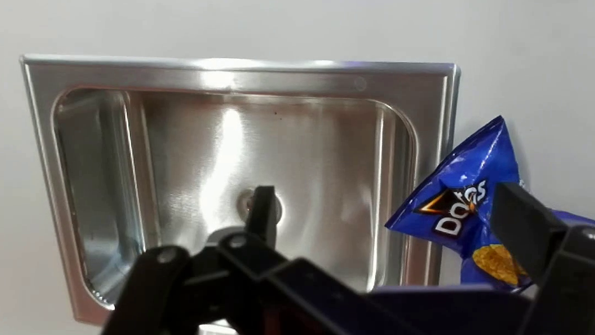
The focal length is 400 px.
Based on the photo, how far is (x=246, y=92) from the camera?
41.0 centimetres

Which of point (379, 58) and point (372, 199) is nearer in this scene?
point (379, 58)

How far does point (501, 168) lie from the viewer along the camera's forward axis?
331 millimetres

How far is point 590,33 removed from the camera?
31.2 centimetres

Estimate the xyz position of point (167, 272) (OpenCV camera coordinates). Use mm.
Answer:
(-33, 26, 104)

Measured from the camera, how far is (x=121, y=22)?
427 millimetres

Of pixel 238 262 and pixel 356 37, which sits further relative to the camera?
pixel 356 37

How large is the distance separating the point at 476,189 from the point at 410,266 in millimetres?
138

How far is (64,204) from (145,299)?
503 mm

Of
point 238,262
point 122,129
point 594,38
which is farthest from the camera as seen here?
point 122,129

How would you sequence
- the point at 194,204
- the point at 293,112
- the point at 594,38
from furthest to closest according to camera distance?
the point at 194,204 → the point at 293,112 → the point at 594,38

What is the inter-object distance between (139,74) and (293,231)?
28.7 centimetres

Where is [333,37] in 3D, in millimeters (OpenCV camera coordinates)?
(34, -121, 372)

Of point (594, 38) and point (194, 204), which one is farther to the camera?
point (194, 204)

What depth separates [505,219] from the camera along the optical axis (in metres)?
0.150

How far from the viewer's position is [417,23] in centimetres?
34.8

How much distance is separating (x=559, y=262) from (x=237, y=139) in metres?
0.484

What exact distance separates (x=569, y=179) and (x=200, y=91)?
1.188ft

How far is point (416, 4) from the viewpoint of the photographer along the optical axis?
343 mm

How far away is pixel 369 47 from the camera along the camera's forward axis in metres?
0.366

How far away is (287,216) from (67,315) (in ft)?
1.190

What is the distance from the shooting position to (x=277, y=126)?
52.9cm

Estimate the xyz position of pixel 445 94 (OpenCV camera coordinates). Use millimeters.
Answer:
(133, -66, 356)
